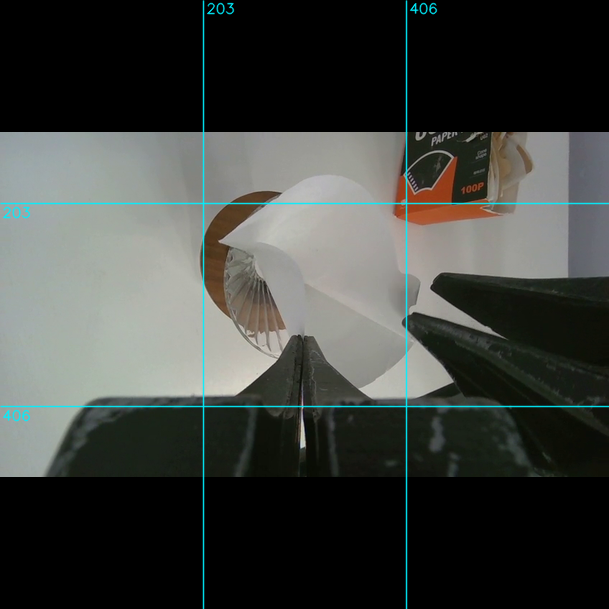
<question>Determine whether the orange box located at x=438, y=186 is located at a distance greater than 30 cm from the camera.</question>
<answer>Yep.</answer>
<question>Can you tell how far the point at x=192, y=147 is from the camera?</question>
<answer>32.3 cm.</answer>
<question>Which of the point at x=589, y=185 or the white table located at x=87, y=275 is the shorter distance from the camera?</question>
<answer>The white table located at x=87, y=275.</answer>
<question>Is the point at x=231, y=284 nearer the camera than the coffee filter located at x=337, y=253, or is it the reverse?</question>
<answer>The coffee filter located at x=337, y=253.</answer>
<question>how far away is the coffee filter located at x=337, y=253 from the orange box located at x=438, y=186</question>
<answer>27.2 cm.</answer>
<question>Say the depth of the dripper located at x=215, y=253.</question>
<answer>20.7 cm.</answer>
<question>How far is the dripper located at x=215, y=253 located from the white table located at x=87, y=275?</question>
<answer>18.0 cm.</answer>
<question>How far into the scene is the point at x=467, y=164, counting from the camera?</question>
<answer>33.2 cm.</answer>
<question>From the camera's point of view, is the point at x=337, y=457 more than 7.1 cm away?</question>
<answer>Nope.</answer>
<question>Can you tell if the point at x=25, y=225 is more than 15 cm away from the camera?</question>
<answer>Yep.</answer>
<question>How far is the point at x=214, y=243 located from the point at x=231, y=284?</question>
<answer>3.3 cm.</answer>
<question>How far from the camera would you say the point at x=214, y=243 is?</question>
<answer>20.6 cm.</answer>
